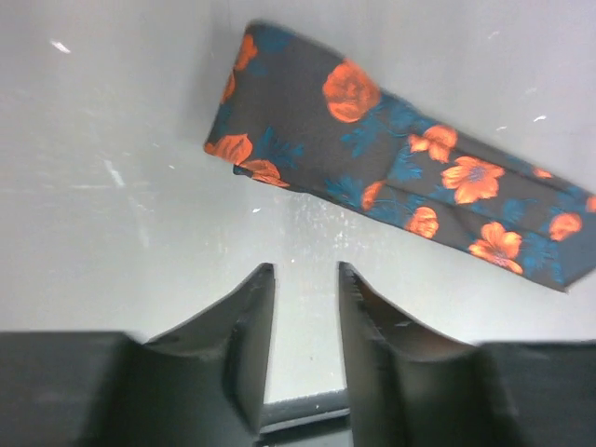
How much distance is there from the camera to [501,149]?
0.239 metres

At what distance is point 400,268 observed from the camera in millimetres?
249

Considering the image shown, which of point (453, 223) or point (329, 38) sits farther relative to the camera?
point (453, 223)

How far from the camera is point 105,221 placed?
19.1 cm

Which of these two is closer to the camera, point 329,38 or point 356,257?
point 329,38

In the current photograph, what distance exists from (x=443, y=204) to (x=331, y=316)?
10.3 cm

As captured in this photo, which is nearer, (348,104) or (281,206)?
(348,104)

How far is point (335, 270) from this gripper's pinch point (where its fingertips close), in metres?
0.090

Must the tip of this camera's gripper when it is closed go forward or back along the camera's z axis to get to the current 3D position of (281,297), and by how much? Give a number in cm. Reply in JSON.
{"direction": "forward", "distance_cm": 8.3}

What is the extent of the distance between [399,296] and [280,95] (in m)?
0.170

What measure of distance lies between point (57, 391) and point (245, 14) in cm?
18.7

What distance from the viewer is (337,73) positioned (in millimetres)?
141

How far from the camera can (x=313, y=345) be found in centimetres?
25.1

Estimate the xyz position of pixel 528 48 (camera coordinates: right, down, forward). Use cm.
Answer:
(13.9, -10.8, 22.1)

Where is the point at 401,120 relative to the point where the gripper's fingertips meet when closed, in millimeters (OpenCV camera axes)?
(42, -64, 7)

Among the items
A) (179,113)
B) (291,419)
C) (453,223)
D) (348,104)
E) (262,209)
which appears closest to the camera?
(348,104)

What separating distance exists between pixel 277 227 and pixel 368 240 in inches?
2.40

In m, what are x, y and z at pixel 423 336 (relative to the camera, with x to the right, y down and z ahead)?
(0.025, 0.023, 0.075)

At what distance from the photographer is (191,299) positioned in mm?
217

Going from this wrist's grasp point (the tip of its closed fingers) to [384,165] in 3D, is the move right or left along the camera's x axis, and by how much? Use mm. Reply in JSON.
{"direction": "right", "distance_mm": 35}

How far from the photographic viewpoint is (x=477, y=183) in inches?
9.09

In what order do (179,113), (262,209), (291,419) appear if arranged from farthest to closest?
(291,419), (262,209), (179,113)

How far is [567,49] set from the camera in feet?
0.748

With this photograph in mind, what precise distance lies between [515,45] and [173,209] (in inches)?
8.84

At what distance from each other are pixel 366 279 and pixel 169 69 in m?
0.170

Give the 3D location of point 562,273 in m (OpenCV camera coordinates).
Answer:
(0.198, 0.038, 0.275)

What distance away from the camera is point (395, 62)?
0.203 metres
